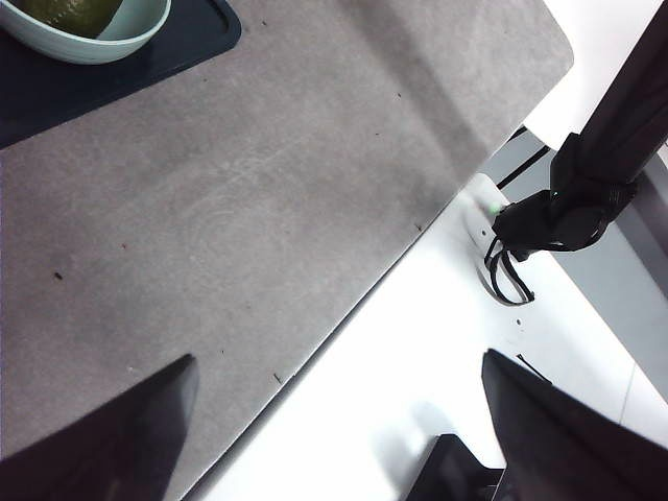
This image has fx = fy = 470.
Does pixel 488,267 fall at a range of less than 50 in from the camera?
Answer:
Yep
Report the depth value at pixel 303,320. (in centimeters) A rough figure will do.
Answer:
38 cm
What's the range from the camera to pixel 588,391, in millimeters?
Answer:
560 mm
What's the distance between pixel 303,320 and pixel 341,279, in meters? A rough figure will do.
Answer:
0.06 m
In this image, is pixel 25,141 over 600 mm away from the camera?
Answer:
Nope
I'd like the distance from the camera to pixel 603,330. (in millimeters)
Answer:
624 mm
